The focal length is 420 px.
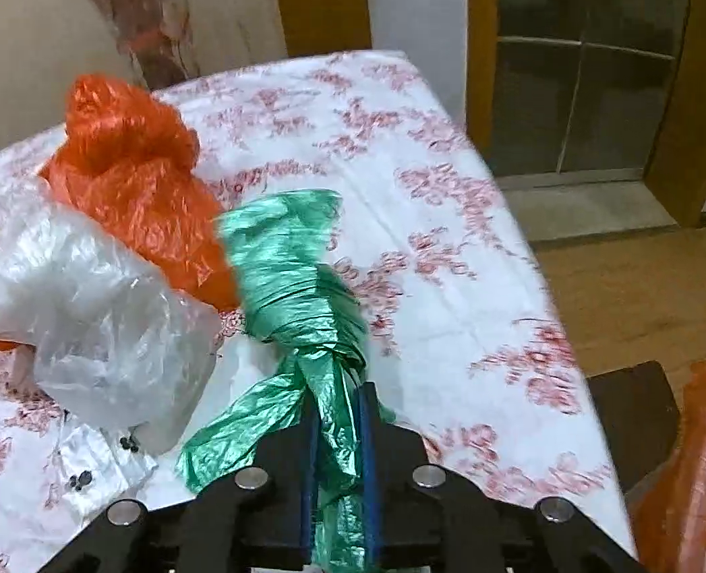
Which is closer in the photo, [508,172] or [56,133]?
[56,133]

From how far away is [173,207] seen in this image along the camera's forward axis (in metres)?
0.171

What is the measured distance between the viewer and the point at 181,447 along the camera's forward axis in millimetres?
128

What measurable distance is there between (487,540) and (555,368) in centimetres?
9.7

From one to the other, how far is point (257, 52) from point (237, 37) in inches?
1.98

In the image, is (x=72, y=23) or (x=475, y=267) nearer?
(x=475, y=267)

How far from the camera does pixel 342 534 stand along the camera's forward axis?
0.094 metres

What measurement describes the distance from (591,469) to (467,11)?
2.745 feet

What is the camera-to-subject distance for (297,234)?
148mm

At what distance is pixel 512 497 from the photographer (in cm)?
11.0

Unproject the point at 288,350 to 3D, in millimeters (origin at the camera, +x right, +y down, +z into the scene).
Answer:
(-20, 20, 125)

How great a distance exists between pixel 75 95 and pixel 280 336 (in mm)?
195

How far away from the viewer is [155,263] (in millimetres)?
153

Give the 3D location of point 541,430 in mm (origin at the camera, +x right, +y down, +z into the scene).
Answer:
(64, 48, 124)

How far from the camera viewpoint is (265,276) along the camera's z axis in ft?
0.453

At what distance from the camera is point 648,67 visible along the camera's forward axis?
1022mm

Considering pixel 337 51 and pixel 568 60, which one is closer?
pixel 337 51
